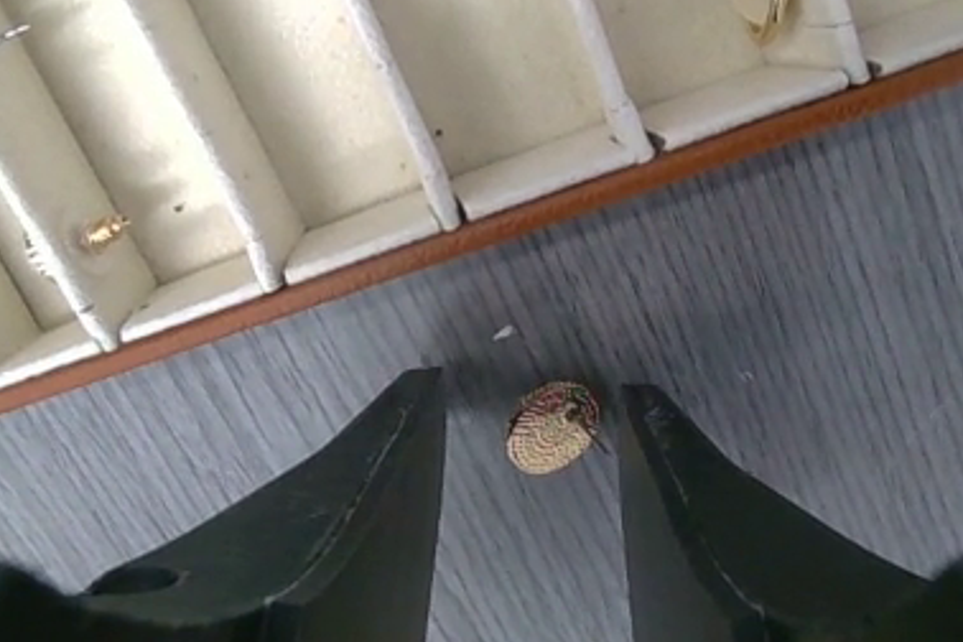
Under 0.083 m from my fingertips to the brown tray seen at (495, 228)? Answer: Yes.
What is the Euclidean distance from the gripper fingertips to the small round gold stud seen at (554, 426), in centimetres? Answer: 0.6 cm.
